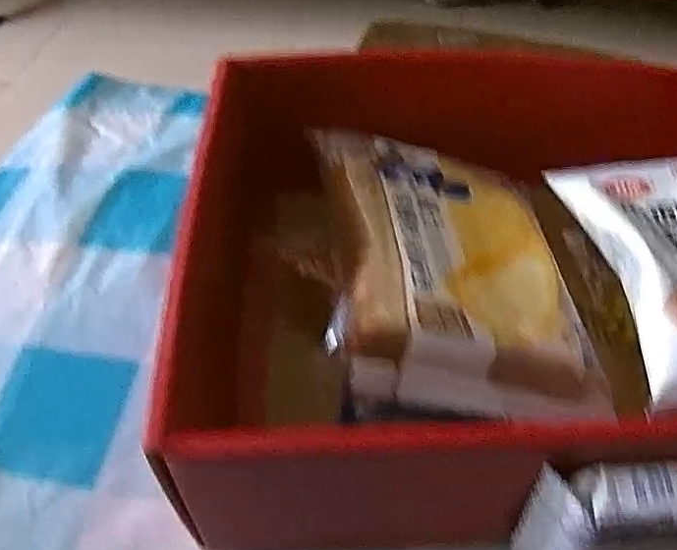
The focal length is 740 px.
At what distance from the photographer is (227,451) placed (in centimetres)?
16.9

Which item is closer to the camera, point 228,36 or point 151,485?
point 151,485

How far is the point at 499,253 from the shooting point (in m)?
0.256

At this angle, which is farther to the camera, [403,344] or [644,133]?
[644,133]

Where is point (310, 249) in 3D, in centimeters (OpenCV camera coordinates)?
(-1.1, -1.0, 28.6)

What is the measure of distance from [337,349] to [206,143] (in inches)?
3.62

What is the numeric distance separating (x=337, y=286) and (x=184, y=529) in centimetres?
9.6

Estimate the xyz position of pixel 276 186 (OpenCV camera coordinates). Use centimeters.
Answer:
(-2.7, -4.0, 32.5)

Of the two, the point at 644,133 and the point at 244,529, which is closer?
the point at 244,529

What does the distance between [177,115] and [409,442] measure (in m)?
0.277

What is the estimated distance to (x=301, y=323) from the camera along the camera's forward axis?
0.272 meters

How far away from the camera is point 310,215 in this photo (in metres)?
0.320

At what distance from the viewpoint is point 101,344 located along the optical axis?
27.7 cm

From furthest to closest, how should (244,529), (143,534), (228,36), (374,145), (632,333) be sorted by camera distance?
(228,36) > (374,145) > (632,333) > (143,534) > (244,529)

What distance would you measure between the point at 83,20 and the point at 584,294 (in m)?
0.967

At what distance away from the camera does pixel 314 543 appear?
21.0 centimetres

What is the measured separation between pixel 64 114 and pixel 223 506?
28.5 centimetres

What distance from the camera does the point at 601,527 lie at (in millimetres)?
167

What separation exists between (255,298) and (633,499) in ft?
0.520

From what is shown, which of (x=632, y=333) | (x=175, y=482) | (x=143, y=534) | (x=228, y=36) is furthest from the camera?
(x=228, y=36)

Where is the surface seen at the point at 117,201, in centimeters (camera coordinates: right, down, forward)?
(-10.3, -3.7, 33.5)

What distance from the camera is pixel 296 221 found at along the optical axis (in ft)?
1.039

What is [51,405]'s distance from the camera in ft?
0.851
